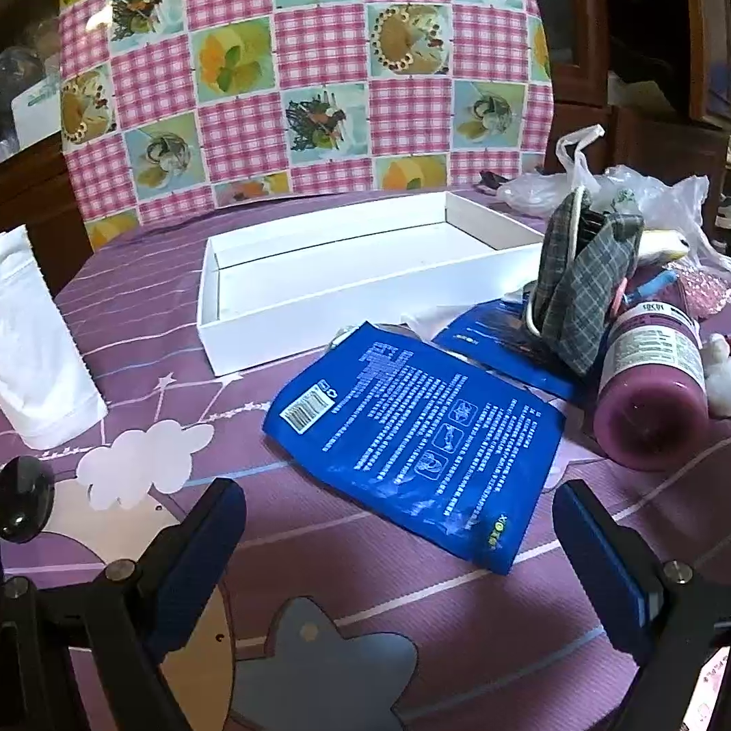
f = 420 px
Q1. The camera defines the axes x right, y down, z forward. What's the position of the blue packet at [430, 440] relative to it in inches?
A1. (0.6, 1.3, 7.4)

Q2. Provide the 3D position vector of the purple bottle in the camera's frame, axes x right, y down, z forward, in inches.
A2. (4.4, 0.9, 6.3)

